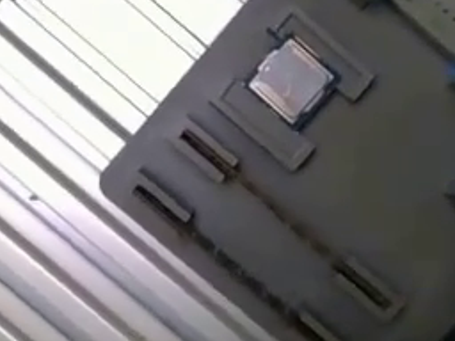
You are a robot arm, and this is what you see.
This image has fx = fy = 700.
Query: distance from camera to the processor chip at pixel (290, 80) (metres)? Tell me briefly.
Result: Maybe 0.35 meters.
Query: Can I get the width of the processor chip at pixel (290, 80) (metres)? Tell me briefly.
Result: I'd say 0.03 meters.
